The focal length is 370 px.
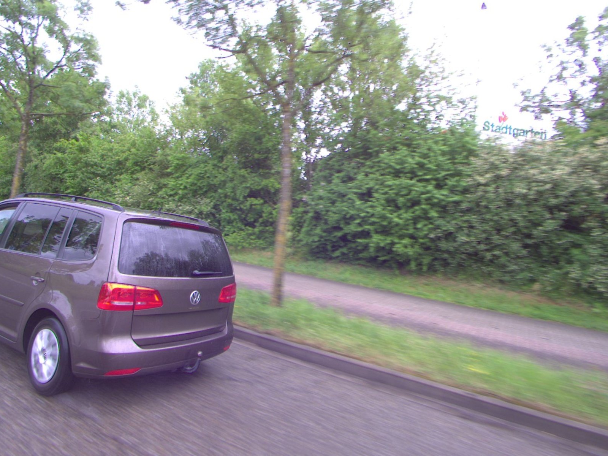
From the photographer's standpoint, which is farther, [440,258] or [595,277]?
[440,258]

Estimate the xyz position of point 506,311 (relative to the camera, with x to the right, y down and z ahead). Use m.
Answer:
(5.22, 2.07, 9.77)

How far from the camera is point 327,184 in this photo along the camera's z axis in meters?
14.2

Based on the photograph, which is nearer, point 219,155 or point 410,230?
point 410,230

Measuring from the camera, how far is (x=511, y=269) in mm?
11119

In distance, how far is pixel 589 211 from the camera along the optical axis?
10.8 m

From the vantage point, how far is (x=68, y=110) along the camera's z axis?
14.1 m

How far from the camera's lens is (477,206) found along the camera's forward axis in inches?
459

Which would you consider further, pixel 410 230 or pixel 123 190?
pixel 123 190

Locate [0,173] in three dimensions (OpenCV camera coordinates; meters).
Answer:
(-22.07, -3.84, 26.86)

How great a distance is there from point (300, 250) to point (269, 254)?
1326mm

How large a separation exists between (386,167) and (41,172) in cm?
2195

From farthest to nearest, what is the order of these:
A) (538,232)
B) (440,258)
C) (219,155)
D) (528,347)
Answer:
(219,155)
(440,258)
(538,232)
(528,347)

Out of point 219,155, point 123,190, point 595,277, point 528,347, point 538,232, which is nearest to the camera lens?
point 528,347

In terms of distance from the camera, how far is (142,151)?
2036cm

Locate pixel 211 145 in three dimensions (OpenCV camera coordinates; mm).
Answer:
(-4620, -3928, 18601)

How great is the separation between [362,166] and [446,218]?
3722 millimetres

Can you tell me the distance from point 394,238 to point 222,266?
28.6ft

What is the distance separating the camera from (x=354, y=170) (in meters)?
13.8

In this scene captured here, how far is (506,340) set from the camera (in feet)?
22.0

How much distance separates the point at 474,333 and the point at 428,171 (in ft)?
20.5

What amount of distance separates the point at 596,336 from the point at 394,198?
602 cm

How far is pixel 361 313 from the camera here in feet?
24.8
